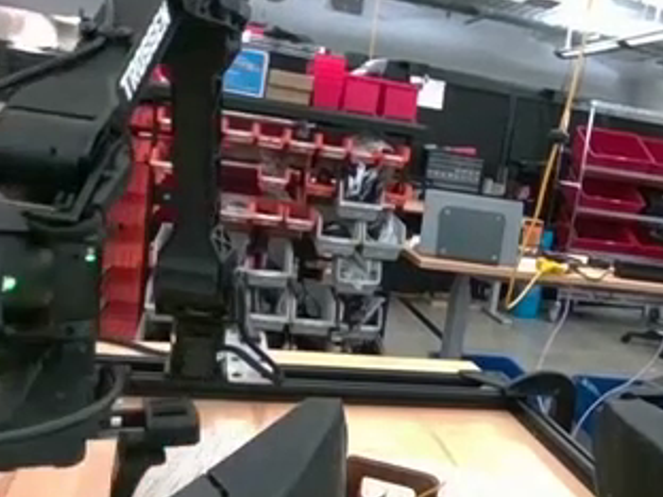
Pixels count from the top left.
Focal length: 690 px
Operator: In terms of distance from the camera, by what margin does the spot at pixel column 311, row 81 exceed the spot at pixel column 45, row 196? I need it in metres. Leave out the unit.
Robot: 1.89
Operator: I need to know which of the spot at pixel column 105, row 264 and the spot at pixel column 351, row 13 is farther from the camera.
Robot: spot at pixel column 351, row 13
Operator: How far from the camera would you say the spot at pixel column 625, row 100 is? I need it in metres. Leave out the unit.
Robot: 5.18
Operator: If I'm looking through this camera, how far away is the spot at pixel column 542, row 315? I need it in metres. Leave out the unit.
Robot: 4.35
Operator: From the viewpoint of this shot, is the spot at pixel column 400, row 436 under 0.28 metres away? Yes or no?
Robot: No.
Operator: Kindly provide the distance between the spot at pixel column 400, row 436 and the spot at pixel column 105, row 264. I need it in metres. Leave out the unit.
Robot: 0.38
